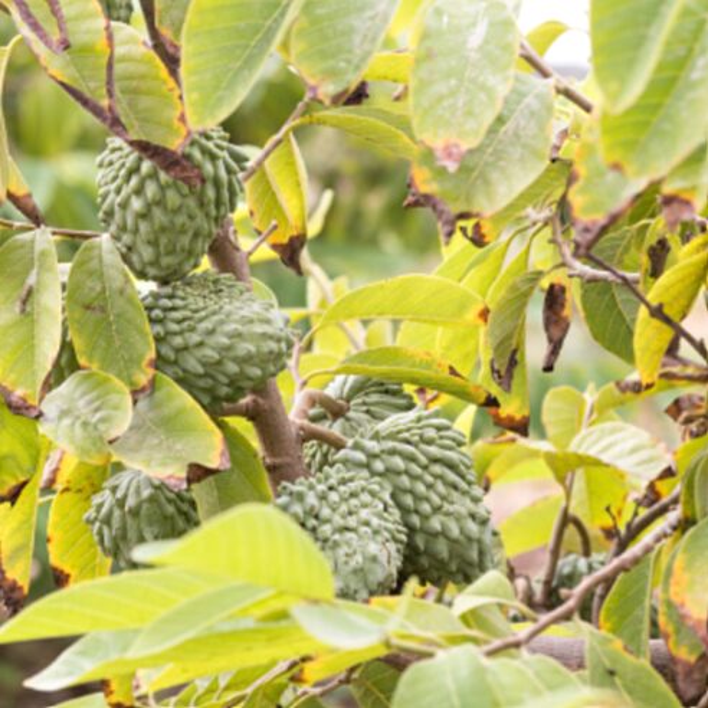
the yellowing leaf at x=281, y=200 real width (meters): 0.036
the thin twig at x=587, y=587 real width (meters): 0.007
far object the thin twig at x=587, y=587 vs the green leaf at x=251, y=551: thin twig
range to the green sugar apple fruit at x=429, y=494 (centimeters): 120.5
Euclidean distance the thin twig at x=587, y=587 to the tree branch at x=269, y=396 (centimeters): 23.9
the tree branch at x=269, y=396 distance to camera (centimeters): 122.8
